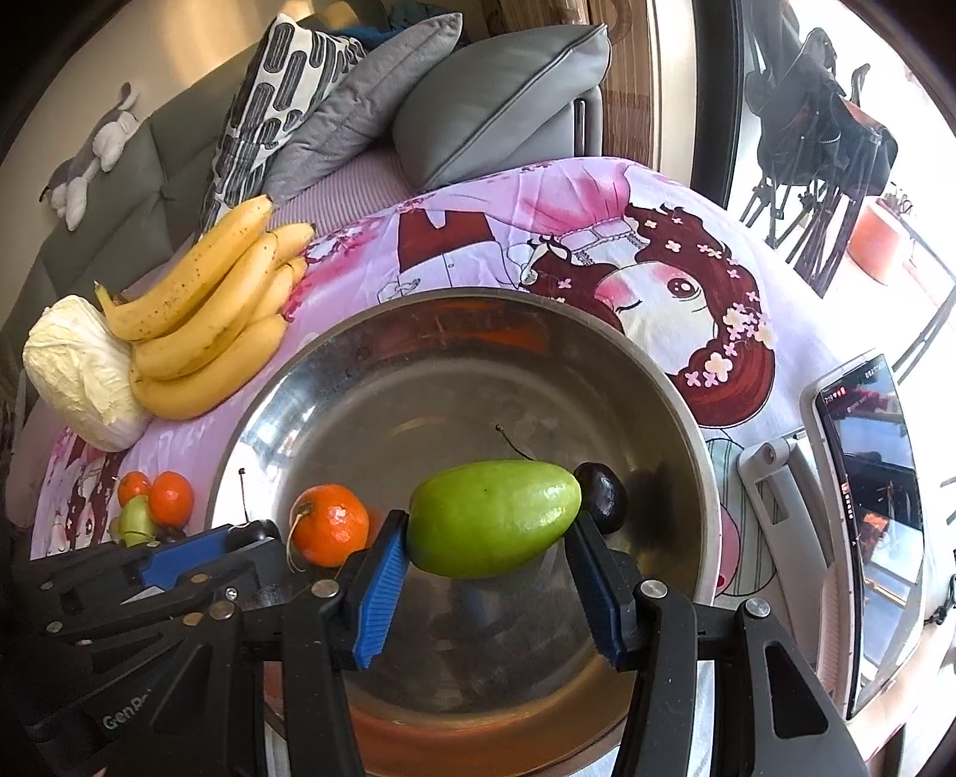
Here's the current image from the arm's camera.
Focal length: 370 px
> How wide should I open the fingers to get around the green mango at (483, 519)?
roughly 35 mm
> What is the longest measurement of the green mango at (483, 519)?
roughly 52 mm
> What's the depth to the green mango at (483, 519)?
roughly 103 mm
> Estimate the distance from the camera to the dark cherry at (602, 489).
roughly 136 mm
